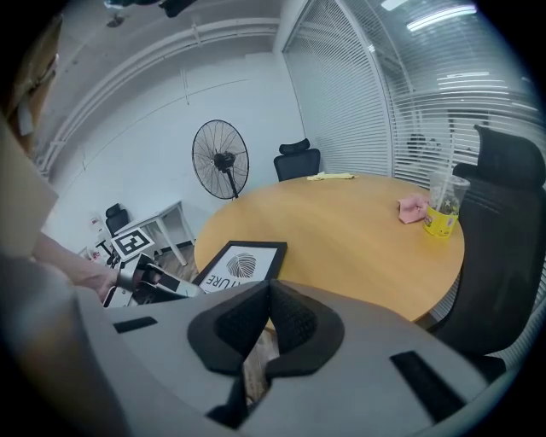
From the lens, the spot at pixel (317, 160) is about 125 cm away.
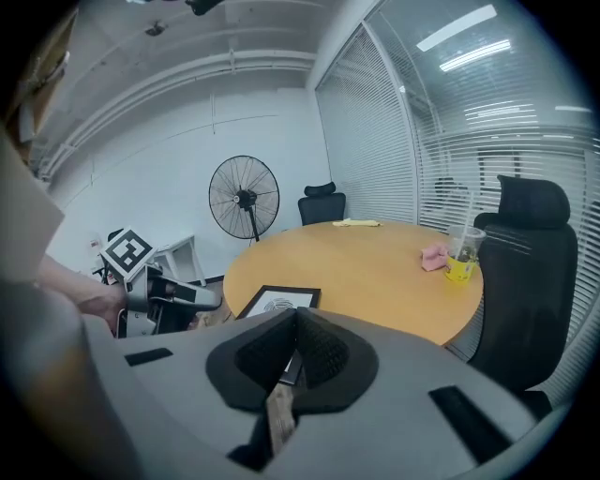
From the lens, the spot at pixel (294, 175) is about 176 cm away.
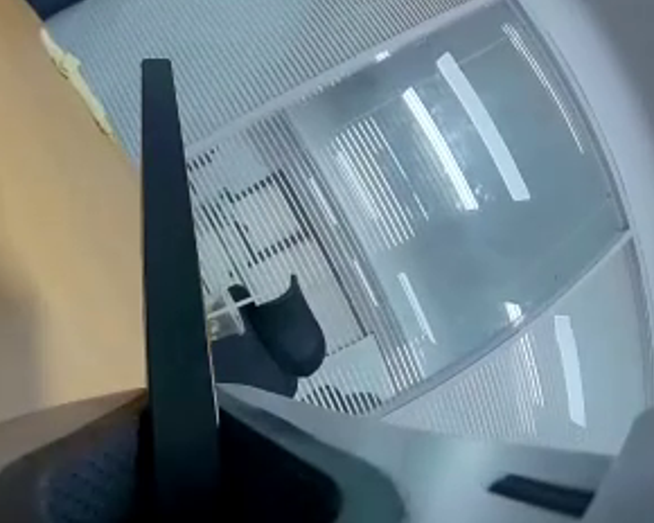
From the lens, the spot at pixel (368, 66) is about 113 cm away.
